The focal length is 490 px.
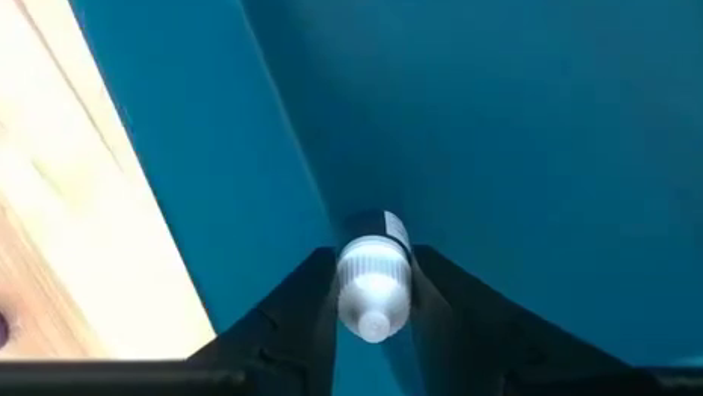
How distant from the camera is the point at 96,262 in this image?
16.3 centimetres

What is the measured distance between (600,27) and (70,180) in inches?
6.52

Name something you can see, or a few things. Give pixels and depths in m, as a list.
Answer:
- teal tray (572, 91): 0.135 m
- small white-capped food coloring bottle (374, 284): 0.093 m

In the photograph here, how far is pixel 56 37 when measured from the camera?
0.147 m

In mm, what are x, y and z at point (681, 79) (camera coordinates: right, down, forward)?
(87, -31, 131)

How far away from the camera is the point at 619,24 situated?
0.424 ft

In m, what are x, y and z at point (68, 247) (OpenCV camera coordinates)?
(-0.096, 0.017, 0.163)

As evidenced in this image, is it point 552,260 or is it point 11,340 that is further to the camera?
point 11,340

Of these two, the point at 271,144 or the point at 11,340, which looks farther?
the point at 11,340

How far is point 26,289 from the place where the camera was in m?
0.169

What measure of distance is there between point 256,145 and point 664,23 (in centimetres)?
11.1

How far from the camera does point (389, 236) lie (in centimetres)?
10.4

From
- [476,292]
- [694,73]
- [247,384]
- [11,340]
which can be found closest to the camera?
[247,384]

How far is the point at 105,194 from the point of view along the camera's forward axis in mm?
157

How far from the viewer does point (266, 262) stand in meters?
0.116

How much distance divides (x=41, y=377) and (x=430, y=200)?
120 millimetres

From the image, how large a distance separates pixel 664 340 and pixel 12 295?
215mm

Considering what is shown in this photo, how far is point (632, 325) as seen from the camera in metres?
0.147
